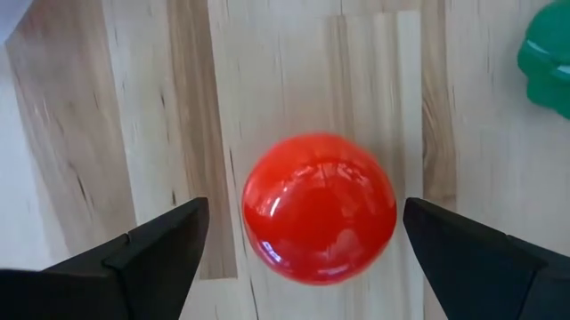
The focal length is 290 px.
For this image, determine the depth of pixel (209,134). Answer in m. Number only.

0.120

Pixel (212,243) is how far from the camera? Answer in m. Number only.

0.126

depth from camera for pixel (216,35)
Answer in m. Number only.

0.114

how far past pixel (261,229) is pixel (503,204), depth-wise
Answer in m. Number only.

0.029

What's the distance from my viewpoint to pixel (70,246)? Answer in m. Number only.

0.127

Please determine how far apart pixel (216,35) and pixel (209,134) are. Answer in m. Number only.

0.040

